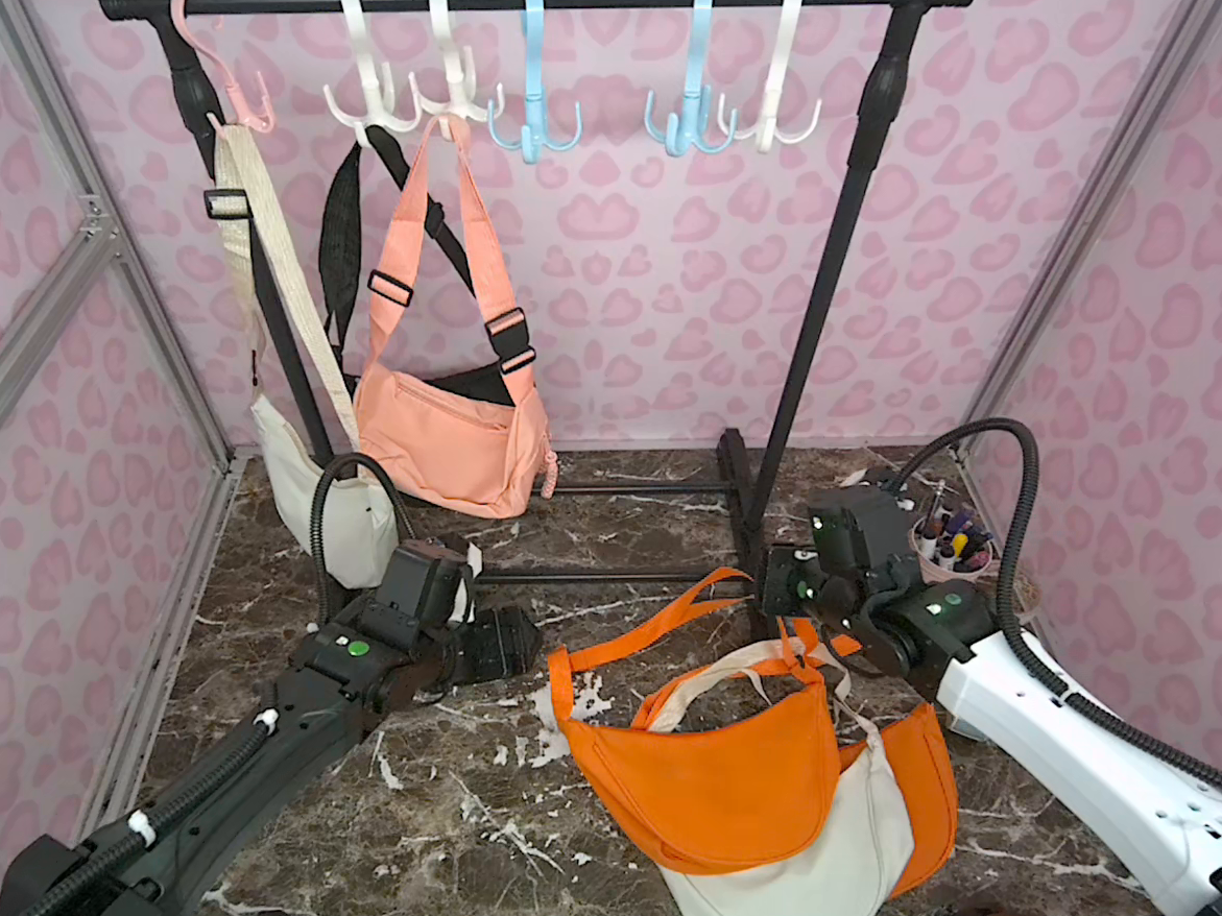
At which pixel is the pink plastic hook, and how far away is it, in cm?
(264, 122), 65.8 cm
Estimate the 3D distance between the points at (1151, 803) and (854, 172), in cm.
54.0
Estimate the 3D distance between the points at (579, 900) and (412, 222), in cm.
70.2
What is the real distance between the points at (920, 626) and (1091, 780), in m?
0.131
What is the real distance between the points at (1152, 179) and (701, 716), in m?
0.797
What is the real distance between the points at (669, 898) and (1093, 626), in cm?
65.8
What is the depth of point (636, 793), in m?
0.805
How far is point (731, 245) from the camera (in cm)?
101.6
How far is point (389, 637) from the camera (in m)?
0.629
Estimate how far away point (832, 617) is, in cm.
64.4
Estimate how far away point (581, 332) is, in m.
1.109
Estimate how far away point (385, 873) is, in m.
0.835
